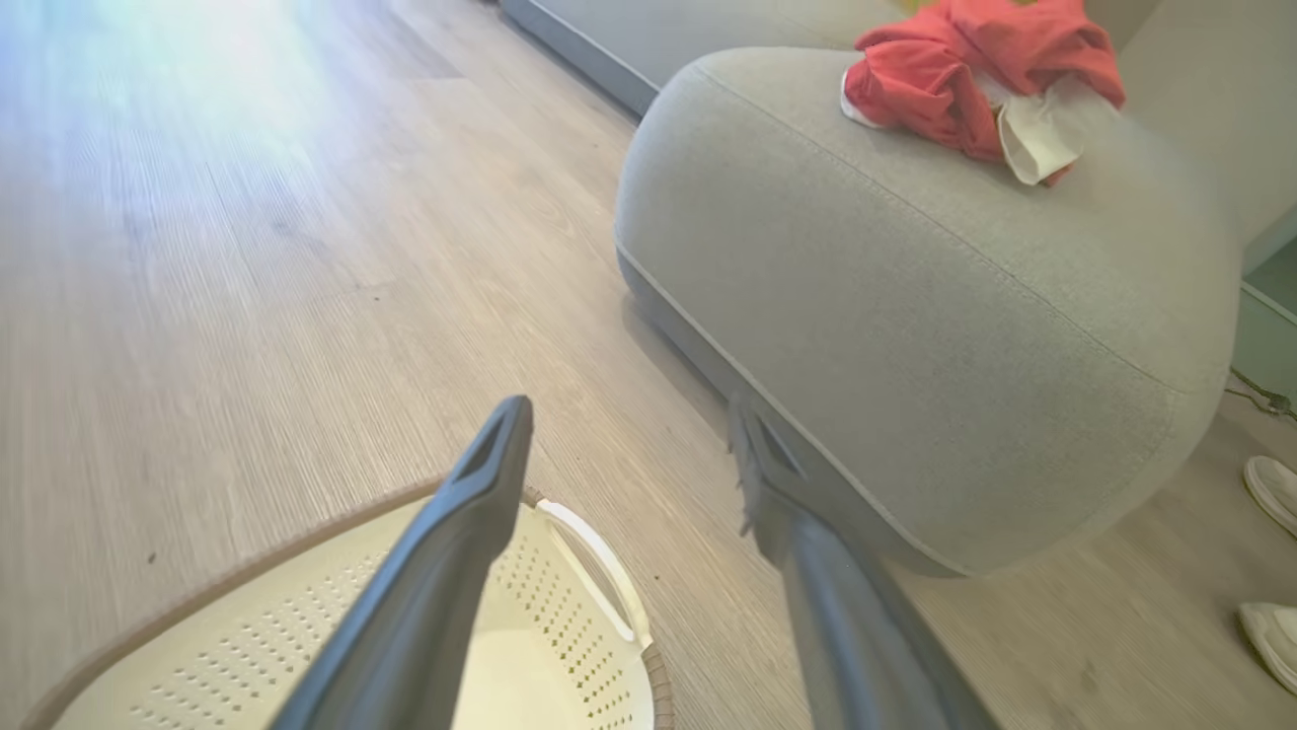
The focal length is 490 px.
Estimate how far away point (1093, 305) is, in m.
0.325
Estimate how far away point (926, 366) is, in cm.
38.8
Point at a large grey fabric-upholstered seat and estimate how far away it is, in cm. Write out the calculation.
Position in the image: (912, 305)
Endpoints: (706, 56), (1177, 468)
Apparent span = sqrt((1177 - 706)^2 + (468 - 56)^2) = 626 px
Real span ≈ 52.5 cm
Depth = focal length * real span / apparent span = 490 * 52.5 / 626 = 41.1 cm
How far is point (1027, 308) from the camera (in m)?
0.336
